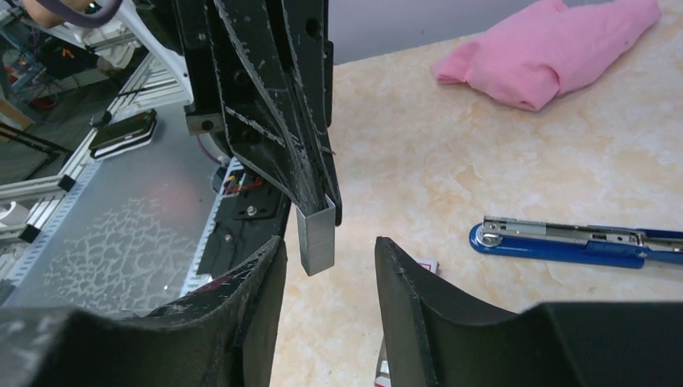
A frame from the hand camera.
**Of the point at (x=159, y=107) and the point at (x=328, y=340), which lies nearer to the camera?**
point at (x=328, y=340)

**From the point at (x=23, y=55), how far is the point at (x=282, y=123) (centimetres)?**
396.2

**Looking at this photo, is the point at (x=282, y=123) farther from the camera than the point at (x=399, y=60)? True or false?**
false

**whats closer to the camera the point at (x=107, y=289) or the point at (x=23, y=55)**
point at (x=107, y=289)

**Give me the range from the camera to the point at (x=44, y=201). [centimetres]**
71.5

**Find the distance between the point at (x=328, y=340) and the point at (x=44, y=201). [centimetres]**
71.0

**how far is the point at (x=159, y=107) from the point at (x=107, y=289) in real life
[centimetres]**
46.7

